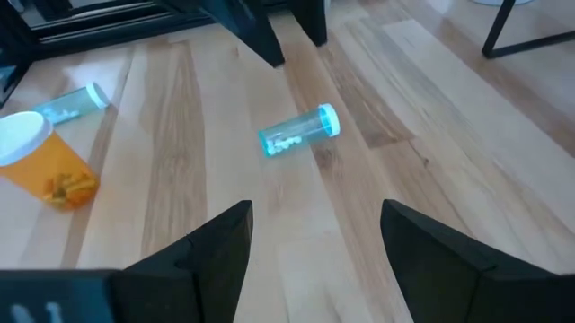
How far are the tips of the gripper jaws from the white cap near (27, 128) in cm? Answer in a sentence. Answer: The white cap near (27, 128) is 20.4 centimeters away.
